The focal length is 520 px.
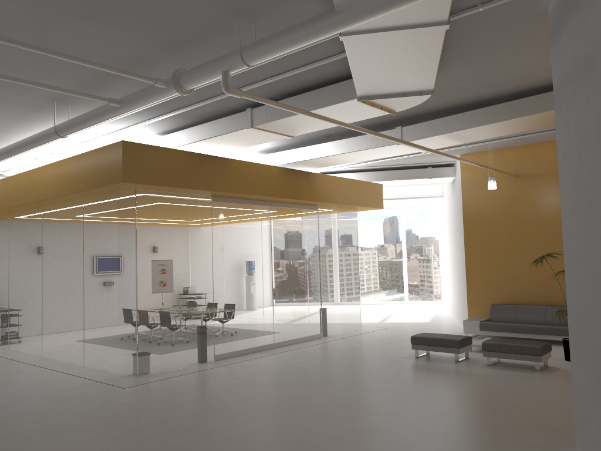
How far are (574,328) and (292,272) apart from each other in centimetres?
769

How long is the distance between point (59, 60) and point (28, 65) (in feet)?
1.53

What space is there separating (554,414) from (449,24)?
467 cm

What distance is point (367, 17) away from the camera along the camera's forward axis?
4.39 meters

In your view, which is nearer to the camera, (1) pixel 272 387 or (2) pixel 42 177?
(1) pixel 272 387

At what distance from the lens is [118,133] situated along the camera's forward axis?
32.6 ft

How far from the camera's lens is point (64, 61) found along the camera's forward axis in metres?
6.50

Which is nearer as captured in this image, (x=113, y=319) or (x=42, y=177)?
(x=113, y=319)

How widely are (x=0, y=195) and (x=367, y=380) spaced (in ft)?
30.1

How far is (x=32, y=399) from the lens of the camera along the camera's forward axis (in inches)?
304

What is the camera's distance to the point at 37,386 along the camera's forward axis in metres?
8.55

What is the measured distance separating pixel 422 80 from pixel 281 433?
4.51 metres

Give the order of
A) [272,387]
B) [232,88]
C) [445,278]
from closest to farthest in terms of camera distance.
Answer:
[232,88], [272,387], [445,278]

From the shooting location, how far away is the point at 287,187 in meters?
11.5

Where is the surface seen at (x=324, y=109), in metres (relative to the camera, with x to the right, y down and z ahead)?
(0.35, -1.68, 7.55)

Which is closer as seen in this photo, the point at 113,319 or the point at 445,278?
the point at 113,319

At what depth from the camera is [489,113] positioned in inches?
334

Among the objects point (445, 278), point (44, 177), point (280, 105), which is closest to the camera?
point (280, 105)

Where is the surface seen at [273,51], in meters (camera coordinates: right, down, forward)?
(-0.27, -1.70, 5.07)

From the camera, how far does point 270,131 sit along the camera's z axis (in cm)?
872

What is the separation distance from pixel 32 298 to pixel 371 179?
918 centimetres

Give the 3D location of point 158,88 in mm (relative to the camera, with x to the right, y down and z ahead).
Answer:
(-1709, -1639, 6251)

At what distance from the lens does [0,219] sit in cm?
1318
